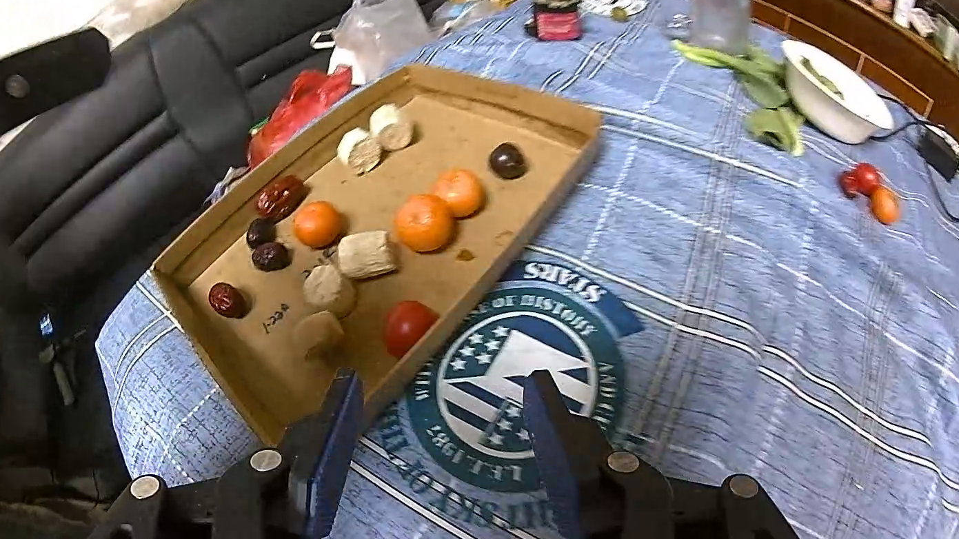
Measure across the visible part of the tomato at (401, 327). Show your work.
Physical size ≈ 3.0 cm
Endpoints: (385, 345), (423, 304)
Size in the image = sqrt((423 - 385)^2 + (345 - 304)^2) = 56 px
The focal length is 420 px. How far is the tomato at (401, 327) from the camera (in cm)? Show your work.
Distance = focal length * physical size / size in the image = 420 * 3.0 / 56 = 22.5 cm
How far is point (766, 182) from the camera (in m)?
0.234
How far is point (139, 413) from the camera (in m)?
0.220
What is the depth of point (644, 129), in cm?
29.0
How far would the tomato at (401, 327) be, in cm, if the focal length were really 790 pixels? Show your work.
Distance = focal length * physical size / size in the image = 790 * 3.0 / 56 = 42.3 cm
